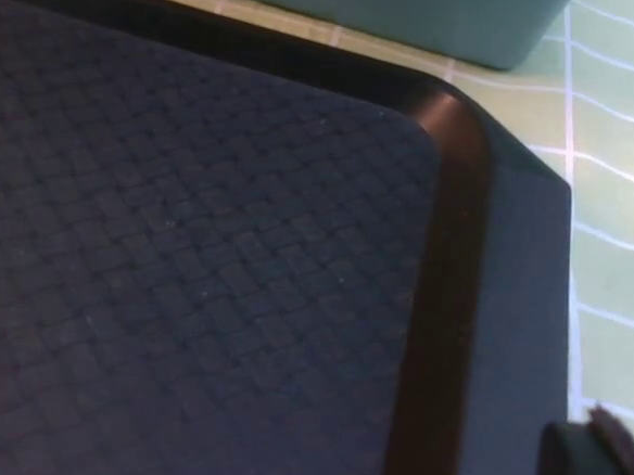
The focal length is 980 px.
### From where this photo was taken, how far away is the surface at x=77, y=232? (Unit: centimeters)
Approximately 29.7cm

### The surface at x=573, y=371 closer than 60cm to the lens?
Yes

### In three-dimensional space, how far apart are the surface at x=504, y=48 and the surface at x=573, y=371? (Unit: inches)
Approximately 6.0in

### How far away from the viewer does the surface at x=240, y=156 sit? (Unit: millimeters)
Approximately 337mm

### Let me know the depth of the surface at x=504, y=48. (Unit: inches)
Approximately 15.6in

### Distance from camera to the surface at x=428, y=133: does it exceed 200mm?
Yes

